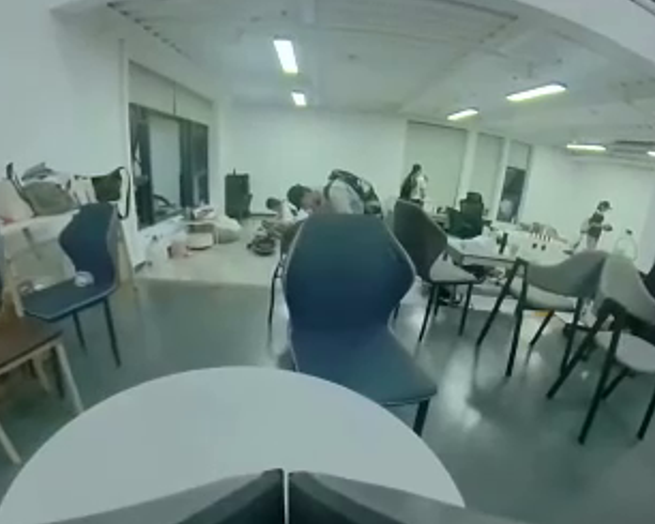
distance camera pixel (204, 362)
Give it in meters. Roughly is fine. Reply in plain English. The picture puts pixel (204, 362) at a depth of 1.8 m.
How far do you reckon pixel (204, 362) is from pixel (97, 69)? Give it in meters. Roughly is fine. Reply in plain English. In the real scene, pixel (204, 362) and pixel (97, 69) are separated by 3.4 m, point to point.
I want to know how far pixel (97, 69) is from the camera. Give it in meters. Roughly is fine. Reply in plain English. The distance between the lens and pixel (97, 69) is 2.8 m.
